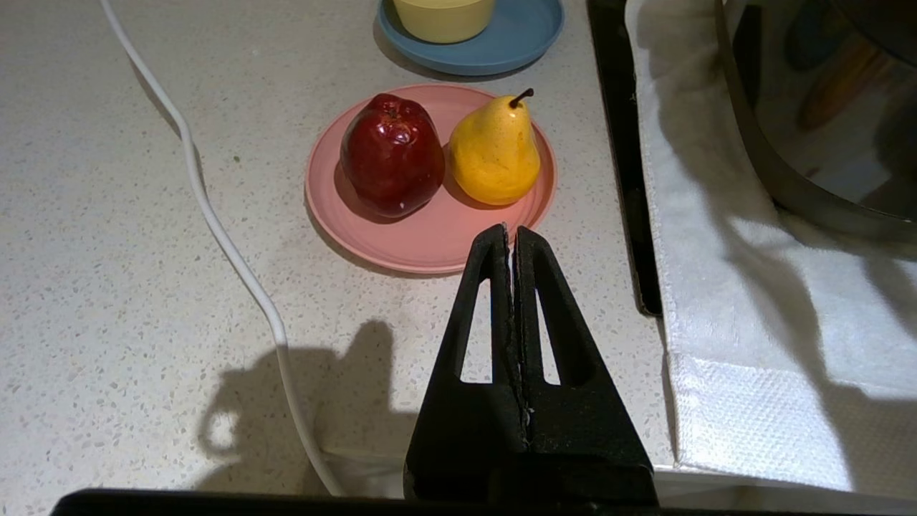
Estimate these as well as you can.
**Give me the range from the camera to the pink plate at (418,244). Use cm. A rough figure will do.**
Roughly 36cm.

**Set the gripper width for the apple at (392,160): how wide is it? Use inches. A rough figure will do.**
3in, roughly.

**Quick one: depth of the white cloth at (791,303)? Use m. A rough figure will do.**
Roughly 0.33m.

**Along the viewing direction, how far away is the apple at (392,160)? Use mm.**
Somewhere near 316mm.

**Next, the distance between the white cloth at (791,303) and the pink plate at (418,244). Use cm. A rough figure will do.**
It's about 27cm.

